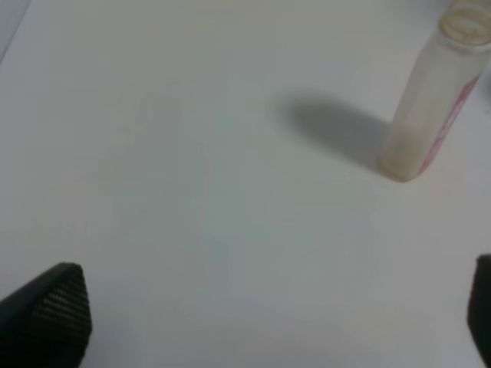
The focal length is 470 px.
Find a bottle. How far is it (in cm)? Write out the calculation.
Location: (433, 100)
Opposite edges: (411, 73), (464, 103)
Span in the image = √((464 - 411)² + (103 - 73)²) = 61 px
True span ≈ 5.0 cm
Distance = focal length × true span / span in the image = 470 × 5.0 / 61 = 38.5 cm
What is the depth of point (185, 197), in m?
0.414
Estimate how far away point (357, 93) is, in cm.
49.9
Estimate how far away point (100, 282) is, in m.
0.361
